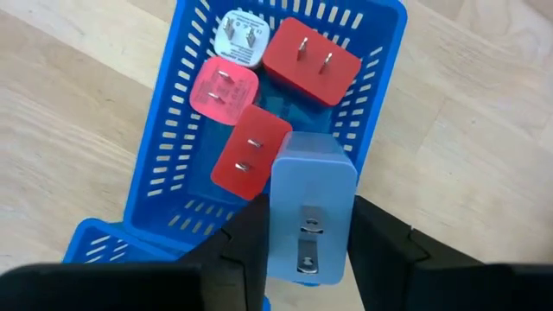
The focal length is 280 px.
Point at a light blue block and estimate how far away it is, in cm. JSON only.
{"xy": [314, 177], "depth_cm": 8.7}
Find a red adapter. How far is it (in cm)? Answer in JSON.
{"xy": [306, 60], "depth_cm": 13.9}
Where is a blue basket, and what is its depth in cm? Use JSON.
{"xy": [179, 206], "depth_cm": 17.6}
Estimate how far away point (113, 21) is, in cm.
19.5
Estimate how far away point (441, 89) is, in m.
0.194
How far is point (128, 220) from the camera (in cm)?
14.5
